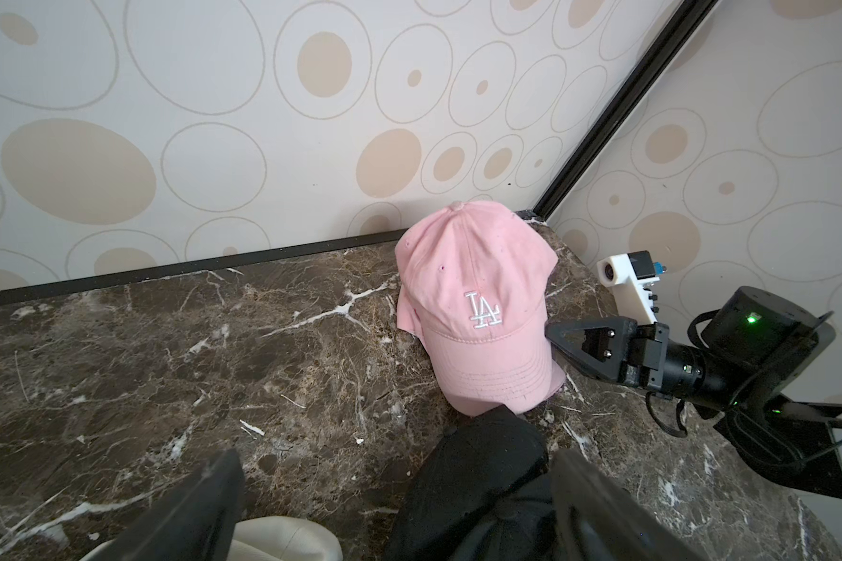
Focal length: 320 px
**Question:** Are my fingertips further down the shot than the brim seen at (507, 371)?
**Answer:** yes

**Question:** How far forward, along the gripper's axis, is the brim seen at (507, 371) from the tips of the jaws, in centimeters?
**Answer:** about 19.3 centimeters

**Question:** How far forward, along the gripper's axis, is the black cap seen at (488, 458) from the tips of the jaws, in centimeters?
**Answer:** about 11.8 centimeters

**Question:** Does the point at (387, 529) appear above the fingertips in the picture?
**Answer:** no

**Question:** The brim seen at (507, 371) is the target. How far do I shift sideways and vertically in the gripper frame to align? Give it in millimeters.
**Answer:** right by 117 millimeters, down by 136 millimeters

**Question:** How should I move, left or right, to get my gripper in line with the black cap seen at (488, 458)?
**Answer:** right

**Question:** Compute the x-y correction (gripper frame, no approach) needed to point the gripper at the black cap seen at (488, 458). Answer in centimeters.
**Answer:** right by 8.0 centimeters, down by 16.0 centimeters

